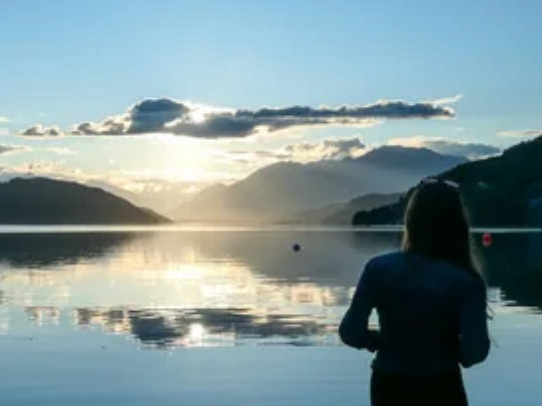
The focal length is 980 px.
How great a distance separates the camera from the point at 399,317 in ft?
22.0

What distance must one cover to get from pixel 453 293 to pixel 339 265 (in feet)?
206

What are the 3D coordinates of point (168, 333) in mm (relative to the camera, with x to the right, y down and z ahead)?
(-2931, 3739, 27748)

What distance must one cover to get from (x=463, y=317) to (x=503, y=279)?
166ft

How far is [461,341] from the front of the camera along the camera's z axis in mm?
6713

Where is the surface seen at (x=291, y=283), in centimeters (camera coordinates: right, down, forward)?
(104, 412, 5005)

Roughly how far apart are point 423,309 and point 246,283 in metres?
44.0

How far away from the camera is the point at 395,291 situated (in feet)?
22.2

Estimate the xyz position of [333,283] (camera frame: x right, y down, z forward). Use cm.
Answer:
(311, 407, 4952)

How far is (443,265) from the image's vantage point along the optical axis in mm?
6755

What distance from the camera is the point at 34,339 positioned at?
25758 mm

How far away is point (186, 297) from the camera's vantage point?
1605 inches

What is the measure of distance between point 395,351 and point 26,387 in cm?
1330

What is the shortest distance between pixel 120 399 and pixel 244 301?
21708 millimetres

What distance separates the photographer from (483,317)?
6688 mm

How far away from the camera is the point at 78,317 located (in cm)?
3175

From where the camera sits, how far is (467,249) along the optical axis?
694cm

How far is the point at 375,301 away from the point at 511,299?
36011mm
